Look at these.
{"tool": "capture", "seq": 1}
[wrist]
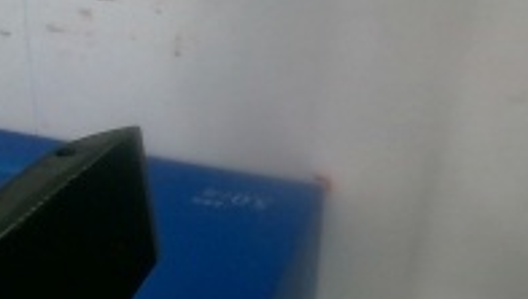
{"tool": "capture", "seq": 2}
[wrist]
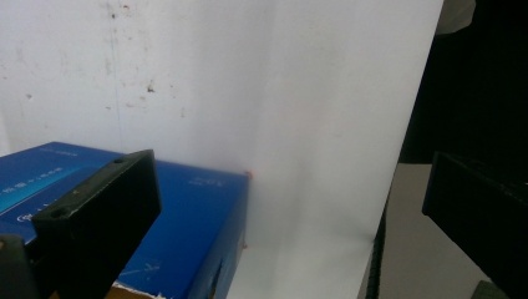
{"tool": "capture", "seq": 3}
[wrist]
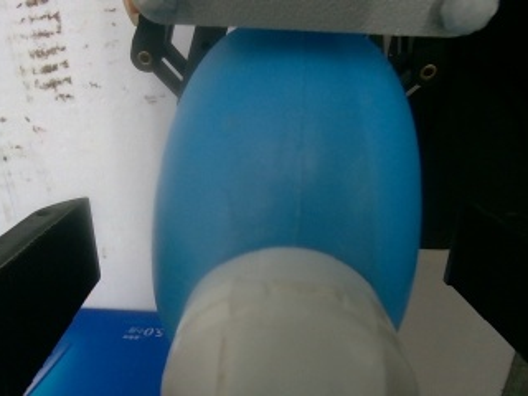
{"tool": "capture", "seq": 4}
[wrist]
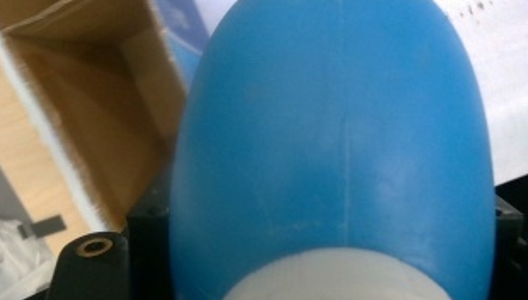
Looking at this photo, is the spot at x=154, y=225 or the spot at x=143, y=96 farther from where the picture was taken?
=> The spot at x=143, y=96
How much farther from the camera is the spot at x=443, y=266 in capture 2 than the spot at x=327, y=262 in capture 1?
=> 709 mm
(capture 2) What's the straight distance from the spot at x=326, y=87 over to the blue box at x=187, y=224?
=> Approximately 171 mm
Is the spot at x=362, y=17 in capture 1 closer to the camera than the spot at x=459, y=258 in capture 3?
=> No
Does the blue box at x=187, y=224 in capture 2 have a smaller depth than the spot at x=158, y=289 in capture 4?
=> No
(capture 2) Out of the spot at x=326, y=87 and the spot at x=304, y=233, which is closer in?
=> The spot at x=326, y=87
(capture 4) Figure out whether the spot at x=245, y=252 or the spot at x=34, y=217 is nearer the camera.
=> The spot at x=245, y=252
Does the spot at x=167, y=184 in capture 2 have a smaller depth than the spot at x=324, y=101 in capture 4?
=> No
